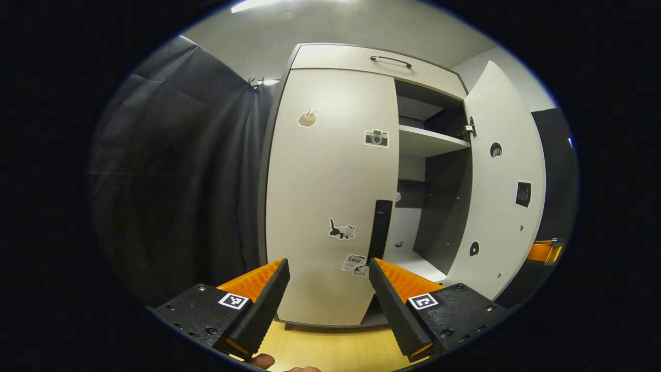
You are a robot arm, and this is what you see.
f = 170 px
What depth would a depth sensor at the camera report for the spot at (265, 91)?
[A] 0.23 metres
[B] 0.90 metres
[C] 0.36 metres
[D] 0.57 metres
B
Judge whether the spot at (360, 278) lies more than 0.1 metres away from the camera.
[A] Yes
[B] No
A
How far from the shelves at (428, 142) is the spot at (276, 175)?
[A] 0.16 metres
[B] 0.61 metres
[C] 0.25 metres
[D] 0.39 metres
D
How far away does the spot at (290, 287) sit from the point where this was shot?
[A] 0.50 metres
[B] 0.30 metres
B
